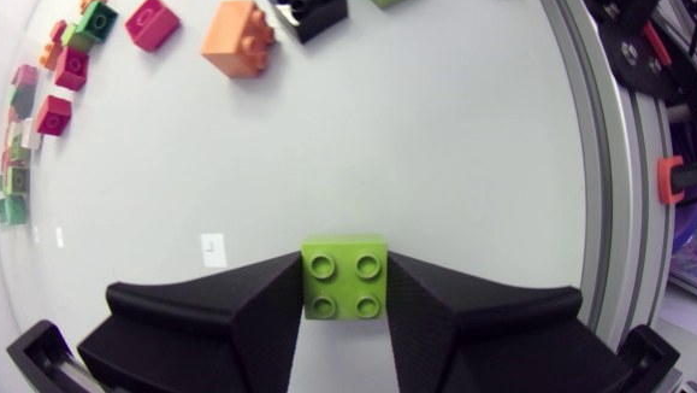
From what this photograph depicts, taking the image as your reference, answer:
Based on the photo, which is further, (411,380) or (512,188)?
(512,188)

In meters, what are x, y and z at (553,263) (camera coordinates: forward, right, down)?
(0.123, 0.119, 0.040)

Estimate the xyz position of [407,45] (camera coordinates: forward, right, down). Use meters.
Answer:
(0.125, 0.031, -0.079)

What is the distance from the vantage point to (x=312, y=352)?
0.428 ft

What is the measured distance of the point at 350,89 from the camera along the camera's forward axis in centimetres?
12.7

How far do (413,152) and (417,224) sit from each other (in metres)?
0.034

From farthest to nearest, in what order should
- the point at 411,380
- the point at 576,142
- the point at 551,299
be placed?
the point at 576,142 > the point at 411,380 > the point at 551,299

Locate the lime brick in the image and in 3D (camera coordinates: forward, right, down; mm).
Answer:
(344, 265), at (96, -1, 25)

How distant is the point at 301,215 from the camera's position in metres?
0.129

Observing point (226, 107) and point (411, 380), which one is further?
point (226, 107)

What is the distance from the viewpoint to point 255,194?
0.427 ft

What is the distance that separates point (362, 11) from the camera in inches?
4.95

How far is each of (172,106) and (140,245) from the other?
0.294ft

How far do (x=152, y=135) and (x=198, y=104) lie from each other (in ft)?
0.127

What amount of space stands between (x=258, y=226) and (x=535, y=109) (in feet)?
0.534

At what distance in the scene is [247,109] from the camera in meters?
0.130

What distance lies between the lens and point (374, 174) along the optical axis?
12.7 centimetres

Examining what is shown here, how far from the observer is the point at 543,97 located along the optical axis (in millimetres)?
121
